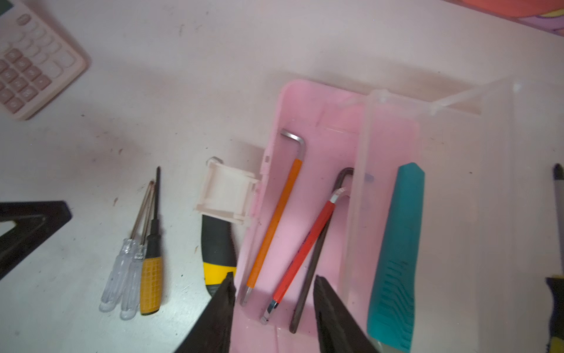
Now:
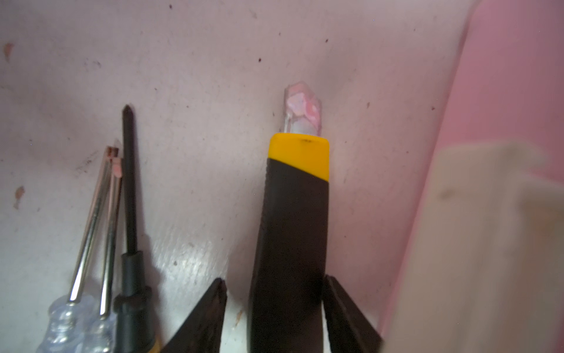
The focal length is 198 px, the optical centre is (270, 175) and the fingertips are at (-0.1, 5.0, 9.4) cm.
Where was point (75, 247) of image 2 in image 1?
[133, 221]
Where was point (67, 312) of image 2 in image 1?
[129, 241]
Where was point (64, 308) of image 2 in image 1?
[128, 240]
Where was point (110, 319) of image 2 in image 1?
[144, 245]
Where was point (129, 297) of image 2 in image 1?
[153, 234]
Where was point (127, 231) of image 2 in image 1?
[154, 211]
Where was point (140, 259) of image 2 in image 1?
[158, 222]
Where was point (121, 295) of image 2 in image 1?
[149, 235]
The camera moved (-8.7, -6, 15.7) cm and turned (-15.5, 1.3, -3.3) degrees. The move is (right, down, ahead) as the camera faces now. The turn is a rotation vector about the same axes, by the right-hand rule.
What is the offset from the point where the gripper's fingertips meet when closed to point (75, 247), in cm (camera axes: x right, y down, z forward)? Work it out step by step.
Match in image 1: (133, 221)
Lens distortion: small
Without the rotation = (133, 221) rotated by (15.5, -1.3, 3.3) degrees = (128, 159)
Parallax in y = 159 - 247 = -88 px
Pixels from centre = 159 - 175 = -16 px
Depth = (focal length * move down - pixels from centre * move ahead) / parallax = (198 * (-6) - (-16) * 15.7) / (-88) = (-1188 - (-251.2)) / (-88) = -936.8 / (-88) = 10.6 cm
Right of the camera ≈ -10.5 cm
Down from the camera ≈ 3.6 cm
Offset = (right, down, depth) - fingertips = (-10.5, 3.6, 10.6) - (-0.1, 5.0, 9.4) = (-10.4, -1.4, 1.2) cm
Between the fingers? no
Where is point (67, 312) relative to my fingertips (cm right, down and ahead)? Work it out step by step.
Match in image 1: (129, 241)
Lens distortion: small
Without the rotation = (129, 241) rotated by (15.5, -1.3, 3.3) degrees = (127, 178)
Parallax in y = 178 - 312 = -134 px
Pixels from centre = 178 - 175 = 3 px
Depth = (focal length * move down - pixels from centre * move ahead) / parallax = (198 * (-6) - 3 * 15.7) / (-134) = (-1188 - 47.1) / (-134) = -1235.1 / (-134) = 9.2 cm
Right of the camera ≈ -9.5 cm
Down from the camera ≈ 6.0 cm
Offset = (right, down, depth) - fingertips = (-9.5, 6.0, 9.2) - (-0.1, 5.0, 9.4) = (-9.4, 1.0, -0.2) cm
Between the fingers? no
